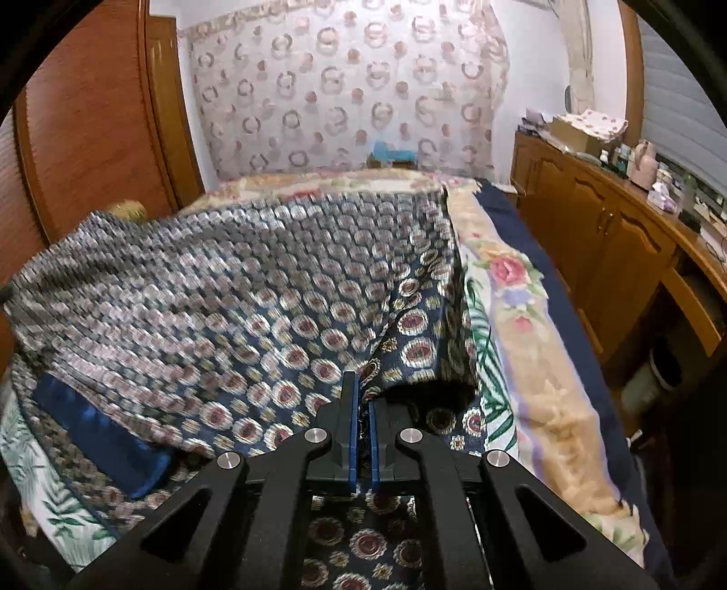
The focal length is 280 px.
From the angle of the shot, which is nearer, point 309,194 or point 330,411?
point 330,411

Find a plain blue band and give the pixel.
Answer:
(100, 427)

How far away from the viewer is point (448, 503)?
4.8cm

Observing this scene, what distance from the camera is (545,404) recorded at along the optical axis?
406 millimetres

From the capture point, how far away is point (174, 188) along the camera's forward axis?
1.100 meters

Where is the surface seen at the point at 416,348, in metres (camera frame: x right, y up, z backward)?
(0.022, -0.015, -0.113)

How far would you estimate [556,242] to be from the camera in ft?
4.114

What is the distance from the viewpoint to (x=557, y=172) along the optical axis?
1125 mm

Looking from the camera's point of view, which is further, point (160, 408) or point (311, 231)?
point (311, 231)

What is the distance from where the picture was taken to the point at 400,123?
1611 mm

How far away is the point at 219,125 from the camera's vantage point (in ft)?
5.321

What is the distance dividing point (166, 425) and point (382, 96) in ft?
6.703

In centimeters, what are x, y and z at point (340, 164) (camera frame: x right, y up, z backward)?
(-15.6, 105.7, -185.8)

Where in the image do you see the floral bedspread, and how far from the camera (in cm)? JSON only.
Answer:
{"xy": [514, 309], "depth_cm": 58.0}

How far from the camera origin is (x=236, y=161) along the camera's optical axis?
1.853 metres

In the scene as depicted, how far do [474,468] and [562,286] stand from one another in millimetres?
776

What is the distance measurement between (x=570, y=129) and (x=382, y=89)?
1.207 meters

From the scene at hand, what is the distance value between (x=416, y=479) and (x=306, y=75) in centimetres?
214.5

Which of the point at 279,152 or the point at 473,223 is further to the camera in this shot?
the point at 279,152

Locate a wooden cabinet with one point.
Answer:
(614,254)

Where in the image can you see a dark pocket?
(436, 390)
